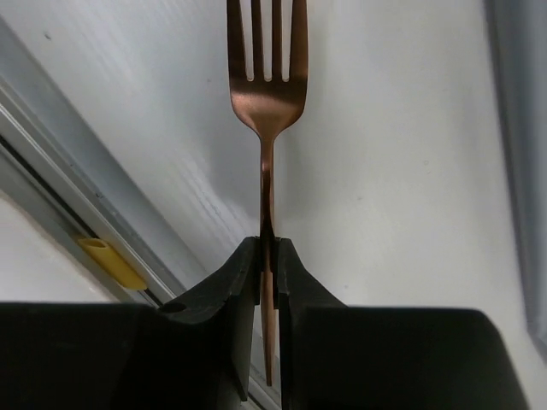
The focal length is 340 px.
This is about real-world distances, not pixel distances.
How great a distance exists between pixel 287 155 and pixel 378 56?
0.173 feet

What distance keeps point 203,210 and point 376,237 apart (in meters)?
0.087

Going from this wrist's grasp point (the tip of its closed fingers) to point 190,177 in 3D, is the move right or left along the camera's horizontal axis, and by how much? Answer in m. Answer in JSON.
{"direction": "left", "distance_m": 0.034}

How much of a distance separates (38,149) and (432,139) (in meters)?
0.168

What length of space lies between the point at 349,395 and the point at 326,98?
0.399 ft

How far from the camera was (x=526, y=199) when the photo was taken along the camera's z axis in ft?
0.528

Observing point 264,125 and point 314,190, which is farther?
point 314,190

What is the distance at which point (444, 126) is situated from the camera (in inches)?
5.68

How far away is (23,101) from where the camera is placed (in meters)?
0.127

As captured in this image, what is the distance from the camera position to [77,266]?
16.0cm

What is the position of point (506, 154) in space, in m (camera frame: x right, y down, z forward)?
(0.104, -0.022, 0.153)

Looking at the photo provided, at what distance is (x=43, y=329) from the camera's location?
3.2cm

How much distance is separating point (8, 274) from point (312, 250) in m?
0.146

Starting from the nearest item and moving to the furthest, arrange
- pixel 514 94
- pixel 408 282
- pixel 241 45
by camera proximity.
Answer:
pixel 241 45, pixel 514 94, pixel 408 282

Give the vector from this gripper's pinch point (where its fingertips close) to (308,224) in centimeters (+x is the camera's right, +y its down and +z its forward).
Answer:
(1.9, -0.9, 1.5)

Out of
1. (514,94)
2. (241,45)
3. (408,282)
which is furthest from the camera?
(408,282)

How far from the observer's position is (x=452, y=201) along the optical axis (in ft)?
0.538

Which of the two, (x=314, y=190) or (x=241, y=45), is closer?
(x=241, y=45)

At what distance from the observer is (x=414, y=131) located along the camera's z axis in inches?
5.68

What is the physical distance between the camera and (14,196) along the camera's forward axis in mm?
142

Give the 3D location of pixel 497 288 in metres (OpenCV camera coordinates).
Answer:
(0.129, 0.051, 0.198)

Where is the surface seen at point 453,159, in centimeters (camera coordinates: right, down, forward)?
(7.9, -2.0, 15.3)

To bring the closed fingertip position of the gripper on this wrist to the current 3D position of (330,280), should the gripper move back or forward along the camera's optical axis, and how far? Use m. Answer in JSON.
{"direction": "forward", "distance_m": 0.035}

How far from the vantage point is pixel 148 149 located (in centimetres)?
14.0

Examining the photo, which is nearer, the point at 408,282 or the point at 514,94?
the point at 514,94

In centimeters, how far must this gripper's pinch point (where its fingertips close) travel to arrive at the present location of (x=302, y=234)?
2.5

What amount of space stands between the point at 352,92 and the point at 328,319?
0.118 m
